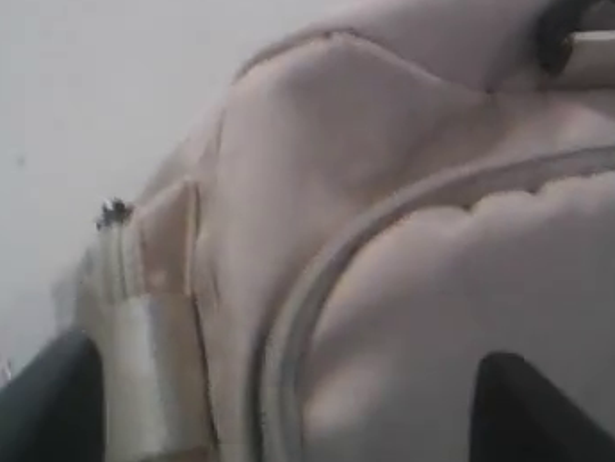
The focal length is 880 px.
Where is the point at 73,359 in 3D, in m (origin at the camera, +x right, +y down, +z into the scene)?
(-0.028, 0.016, 0.108)

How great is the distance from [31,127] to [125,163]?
4.5cm

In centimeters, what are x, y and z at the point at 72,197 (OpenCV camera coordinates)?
(-10.0, -1.5, 37.3)

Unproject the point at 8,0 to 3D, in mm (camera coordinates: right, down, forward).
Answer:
(-144, -111, 417)

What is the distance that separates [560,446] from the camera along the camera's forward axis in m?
0.09

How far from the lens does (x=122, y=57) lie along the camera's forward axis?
418 millimetres

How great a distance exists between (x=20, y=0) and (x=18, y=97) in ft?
0.19

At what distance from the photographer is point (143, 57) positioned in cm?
42.0

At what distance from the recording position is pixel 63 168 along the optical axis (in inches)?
14.94

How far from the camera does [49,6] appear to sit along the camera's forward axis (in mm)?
422

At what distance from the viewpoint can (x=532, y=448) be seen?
9.8 centimetres

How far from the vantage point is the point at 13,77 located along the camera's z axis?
0.40 meters

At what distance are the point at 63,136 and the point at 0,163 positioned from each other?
29 mm

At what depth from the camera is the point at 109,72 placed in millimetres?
412

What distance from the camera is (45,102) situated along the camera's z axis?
395 millimetres
